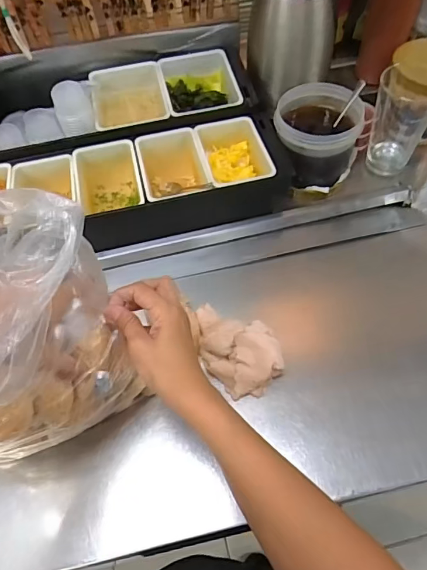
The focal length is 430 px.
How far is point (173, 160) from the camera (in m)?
0.60
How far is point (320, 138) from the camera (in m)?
0.60
